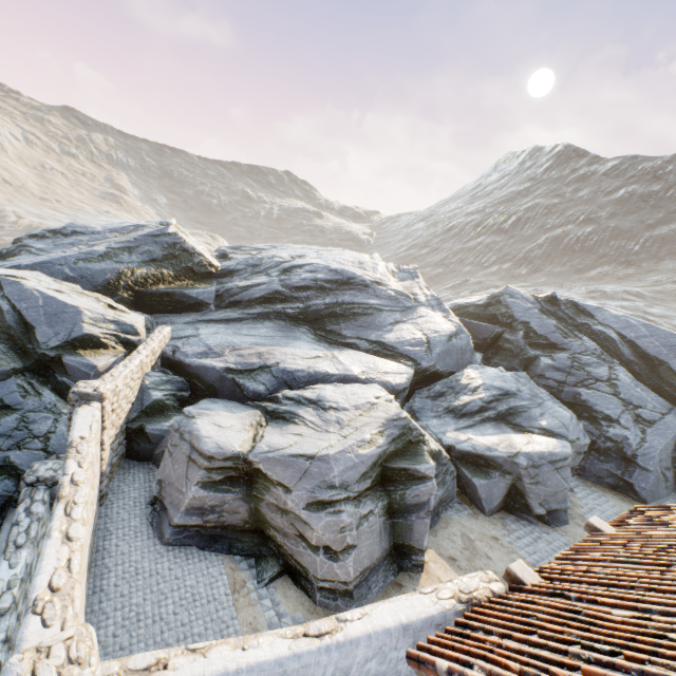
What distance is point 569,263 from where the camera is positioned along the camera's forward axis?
240 ft

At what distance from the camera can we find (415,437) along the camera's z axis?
9.79 m

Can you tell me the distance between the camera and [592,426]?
15.4 m

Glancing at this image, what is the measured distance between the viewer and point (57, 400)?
9.48 metres

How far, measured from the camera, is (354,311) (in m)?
17.4

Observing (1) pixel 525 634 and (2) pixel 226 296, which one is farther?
(2) pixel 226 296

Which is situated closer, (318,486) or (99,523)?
(318,486)

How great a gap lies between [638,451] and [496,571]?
32.6 ft

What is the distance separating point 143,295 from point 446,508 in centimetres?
1520

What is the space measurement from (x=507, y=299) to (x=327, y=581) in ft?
63.3

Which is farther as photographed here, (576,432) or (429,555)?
(576,432)

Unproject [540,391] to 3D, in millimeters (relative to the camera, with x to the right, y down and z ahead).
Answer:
(9178, 2420, 15336)

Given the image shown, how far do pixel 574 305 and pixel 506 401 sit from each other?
10811 mm

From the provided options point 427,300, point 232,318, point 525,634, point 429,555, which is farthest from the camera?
point 427,300

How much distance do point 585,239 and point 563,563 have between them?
89.2m

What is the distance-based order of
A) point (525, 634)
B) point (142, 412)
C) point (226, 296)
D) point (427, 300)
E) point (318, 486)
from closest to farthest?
point (525, 634), point (318, 486), point (142, 412), point (226, 296), point (427, 300)

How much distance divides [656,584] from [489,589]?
2.11 m

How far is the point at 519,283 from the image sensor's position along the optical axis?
71875 mm

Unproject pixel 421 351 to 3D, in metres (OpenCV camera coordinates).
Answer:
(3.77, 0.59, 15.18)

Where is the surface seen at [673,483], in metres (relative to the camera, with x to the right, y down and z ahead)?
(15.48, 6.70, 15.60)

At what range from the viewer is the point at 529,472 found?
11.4 m

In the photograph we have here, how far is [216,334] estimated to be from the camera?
46.6ft

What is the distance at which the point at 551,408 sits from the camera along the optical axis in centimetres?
1435
